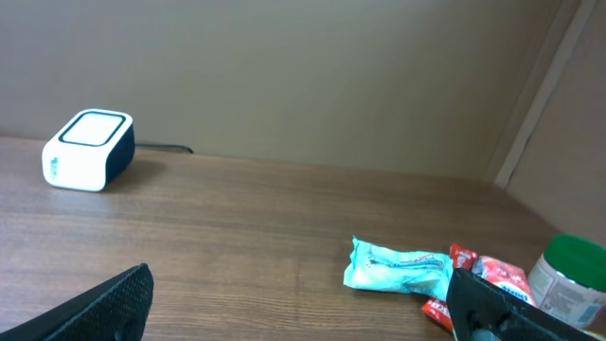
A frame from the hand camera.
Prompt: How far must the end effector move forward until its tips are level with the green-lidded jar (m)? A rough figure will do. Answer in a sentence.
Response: The forward offset of the green-lidded jar from the gripper's fingertips along the gripper's axis is 0.18 m.

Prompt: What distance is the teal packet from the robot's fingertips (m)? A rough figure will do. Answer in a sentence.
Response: The teal packet lies roughly 0.28 m from the fingertips.

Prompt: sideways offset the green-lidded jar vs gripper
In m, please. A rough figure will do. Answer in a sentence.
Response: Laterally, the green-lidded jar lies away from the gripper tips by 0.29 m right.

